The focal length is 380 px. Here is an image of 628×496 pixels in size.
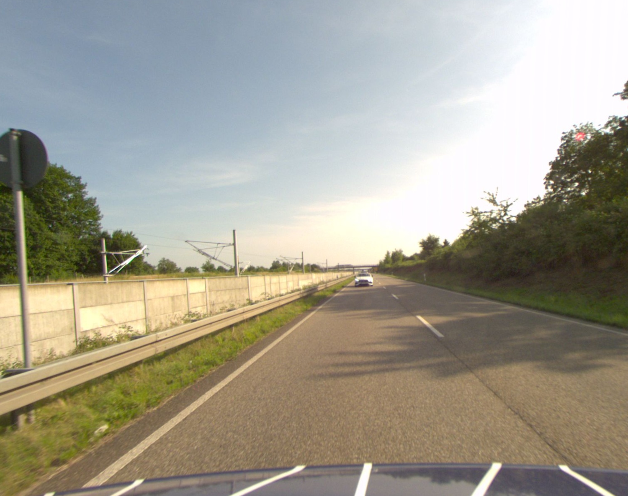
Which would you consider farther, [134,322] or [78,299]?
[134,322]

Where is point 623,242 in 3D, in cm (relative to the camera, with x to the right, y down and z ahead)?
(1390, -30, 1529)

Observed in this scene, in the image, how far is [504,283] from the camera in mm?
24152

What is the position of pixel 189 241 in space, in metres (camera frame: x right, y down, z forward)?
(-10.95, -0.48, 37.07)

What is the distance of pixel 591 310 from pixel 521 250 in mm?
12241

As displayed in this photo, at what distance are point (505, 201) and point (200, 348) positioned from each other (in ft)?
103

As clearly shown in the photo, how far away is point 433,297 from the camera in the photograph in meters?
20.6

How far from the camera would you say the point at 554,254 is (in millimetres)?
20858

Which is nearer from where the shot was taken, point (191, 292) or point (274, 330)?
point (274, 330)

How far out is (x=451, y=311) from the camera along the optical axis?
13.9 metres

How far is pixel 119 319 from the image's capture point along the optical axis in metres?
20.0

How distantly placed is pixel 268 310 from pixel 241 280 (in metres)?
21.9

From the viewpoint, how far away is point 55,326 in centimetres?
1618

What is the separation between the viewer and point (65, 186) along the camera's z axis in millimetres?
74084

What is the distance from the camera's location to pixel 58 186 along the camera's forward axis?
74.7m

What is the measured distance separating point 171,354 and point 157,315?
1817cm

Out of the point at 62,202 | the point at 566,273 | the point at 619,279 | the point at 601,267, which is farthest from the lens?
the point at 62,202

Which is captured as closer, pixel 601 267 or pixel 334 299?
pixel 601 267

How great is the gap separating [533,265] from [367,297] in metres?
11.2

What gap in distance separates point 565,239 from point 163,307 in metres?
23.9

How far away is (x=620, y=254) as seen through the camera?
15.2 m

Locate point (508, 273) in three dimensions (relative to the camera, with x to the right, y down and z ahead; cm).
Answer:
(1380, 180, 2499)

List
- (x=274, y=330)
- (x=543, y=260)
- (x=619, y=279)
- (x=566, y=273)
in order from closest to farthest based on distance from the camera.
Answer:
1. (x=274, y=330)
2. (x=619, y=279)
3. (x=566, y=273)
4. (x=543, y=260)
